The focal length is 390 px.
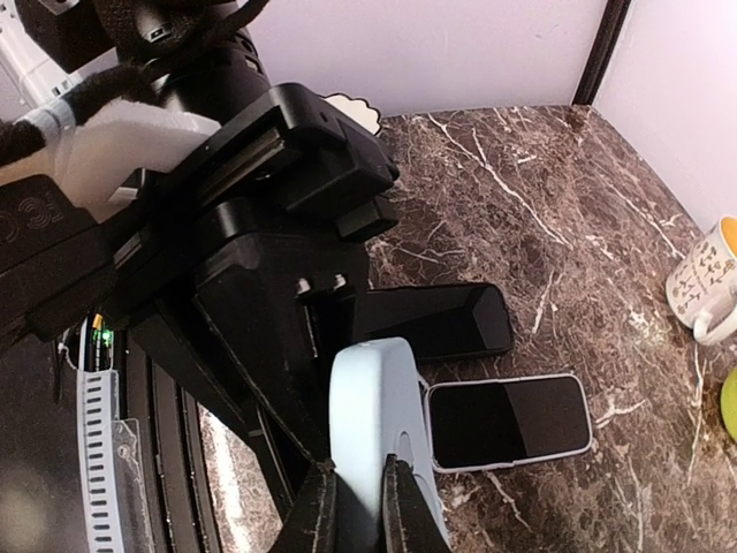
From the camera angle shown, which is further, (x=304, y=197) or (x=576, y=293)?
(x=576, y=293)

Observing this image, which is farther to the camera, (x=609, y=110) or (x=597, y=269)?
(x=609, y=110)

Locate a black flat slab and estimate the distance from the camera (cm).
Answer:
[443, 320], 35.2 cm

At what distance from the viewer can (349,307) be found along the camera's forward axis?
0.411ft

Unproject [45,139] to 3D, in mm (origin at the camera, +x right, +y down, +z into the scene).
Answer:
(-52, -23, 48)

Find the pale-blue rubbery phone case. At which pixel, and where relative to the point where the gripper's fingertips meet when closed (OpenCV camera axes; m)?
(375, 426), offset (0.004, -0.019, -0.011)

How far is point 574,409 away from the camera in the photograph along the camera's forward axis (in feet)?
0.990

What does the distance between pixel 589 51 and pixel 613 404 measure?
2.063 ft

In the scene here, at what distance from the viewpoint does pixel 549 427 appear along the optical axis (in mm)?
294

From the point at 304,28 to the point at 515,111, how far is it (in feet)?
1.164

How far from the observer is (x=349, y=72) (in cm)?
51.9

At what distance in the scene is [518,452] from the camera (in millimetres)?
284

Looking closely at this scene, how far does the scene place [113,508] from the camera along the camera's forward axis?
0.253 metres

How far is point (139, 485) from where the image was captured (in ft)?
0.879

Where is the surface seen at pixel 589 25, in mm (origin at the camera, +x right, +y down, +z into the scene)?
(413, -448, 521)

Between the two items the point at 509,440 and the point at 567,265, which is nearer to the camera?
the point at 509,440

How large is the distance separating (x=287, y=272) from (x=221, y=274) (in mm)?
16

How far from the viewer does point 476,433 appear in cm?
29.4

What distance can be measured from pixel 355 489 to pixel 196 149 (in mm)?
87
